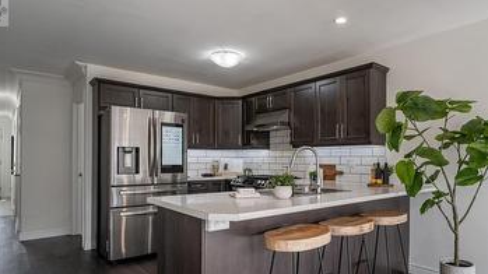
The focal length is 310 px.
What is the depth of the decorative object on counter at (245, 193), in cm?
236.7
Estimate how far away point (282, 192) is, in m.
2.348
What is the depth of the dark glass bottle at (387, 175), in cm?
360.9
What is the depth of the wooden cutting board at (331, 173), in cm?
430.9
